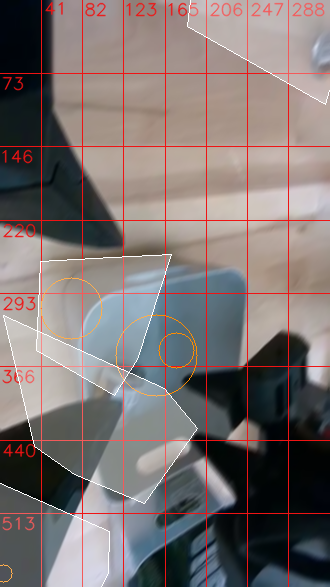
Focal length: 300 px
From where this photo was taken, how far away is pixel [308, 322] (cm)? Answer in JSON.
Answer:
{"answer_cm": 46.3}
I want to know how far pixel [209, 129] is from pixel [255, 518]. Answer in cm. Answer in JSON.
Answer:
{"answer_cm": 29.8}
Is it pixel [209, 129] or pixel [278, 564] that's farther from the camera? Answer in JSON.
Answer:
{"answer": "pixel [209, 129]"}
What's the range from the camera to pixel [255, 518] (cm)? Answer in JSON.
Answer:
{"answer_cm": 16.8}
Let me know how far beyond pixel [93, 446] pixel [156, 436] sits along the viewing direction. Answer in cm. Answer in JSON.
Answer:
{"answer_cm": 23.4}
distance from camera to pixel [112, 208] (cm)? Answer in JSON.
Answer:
{"answer_cm": 24.9}
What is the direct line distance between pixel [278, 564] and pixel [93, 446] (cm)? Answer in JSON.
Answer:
{"answer_cm": 14.8}
